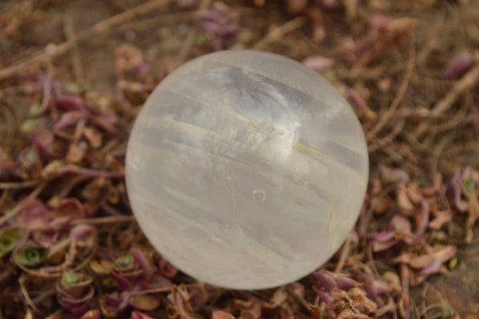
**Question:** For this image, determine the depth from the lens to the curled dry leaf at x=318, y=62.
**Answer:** 23 centimetres or so.

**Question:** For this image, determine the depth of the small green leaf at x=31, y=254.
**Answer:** 20 centimetres or so.

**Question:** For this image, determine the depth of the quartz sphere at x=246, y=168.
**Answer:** 17 centimetres or so.

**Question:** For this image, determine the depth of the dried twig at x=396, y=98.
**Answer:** 23 centimetres or so.

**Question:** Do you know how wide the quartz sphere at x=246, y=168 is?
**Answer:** About 5 centimetres.

